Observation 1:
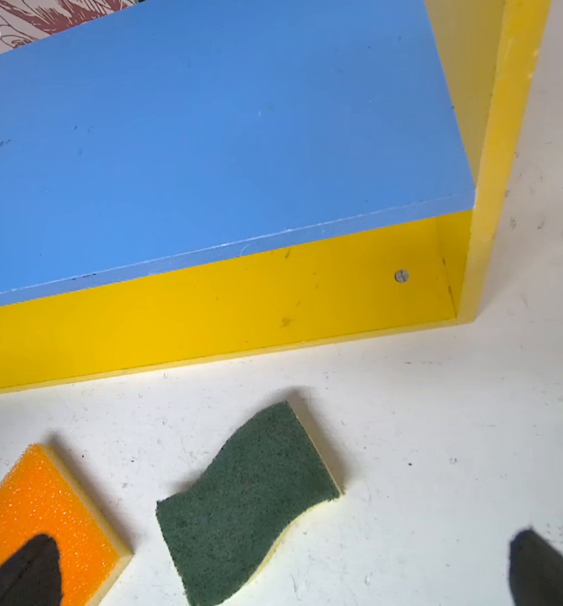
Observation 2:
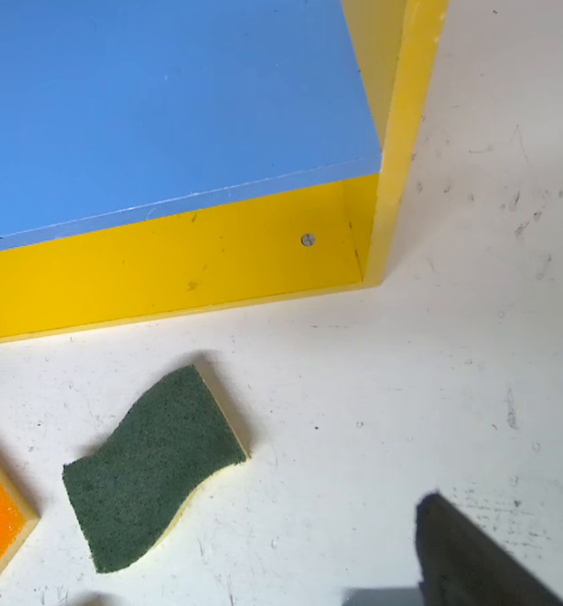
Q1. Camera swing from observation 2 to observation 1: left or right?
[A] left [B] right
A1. A

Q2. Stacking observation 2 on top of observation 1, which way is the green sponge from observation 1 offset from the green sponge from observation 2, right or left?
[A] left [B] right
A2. B

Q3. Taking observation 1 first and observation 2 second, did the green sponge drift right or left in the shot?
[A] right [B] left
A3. B

